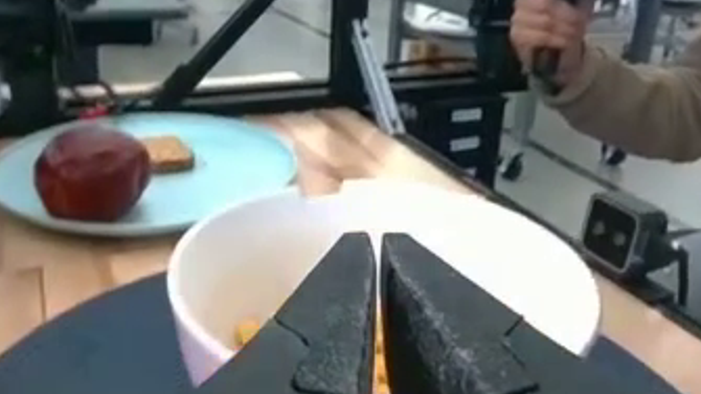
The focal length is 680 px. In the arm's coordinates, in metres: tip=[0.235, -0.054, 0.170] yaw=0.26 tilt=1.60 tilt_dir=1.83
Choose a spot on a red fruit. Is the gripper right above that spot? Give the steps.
Red fruit: pixel (93, 166)
Spot straight below the gripper: below the image
Error right in the image: about -0.169 m
Error up in the image: about 0.362 m
Image right, in the arm's axes = (cos(yaw), sin(yaw)) = (cos(0.26), sin(0.26)) = (0.966, 0.257)
Image up, in the arm's axes = (-sin(yaw), cos(yaw)) = (-0.257, 0.966)
Move = error right * image right + error up * image up = -0.169 * (0.966, 0.257) + 0.362 * (-0.257, 0.966) = (-0.256, 0.306) m
Target = tip + move = (0.235, -0.054) + (-0.256, 0.306) = (-0.021, 0.252) m
Distance to move = sqrt((-0.256)^2 + 0.306^2) = 0.399 m
Lined up (within 0.02 m)? 0.399 >= 0.02, so no
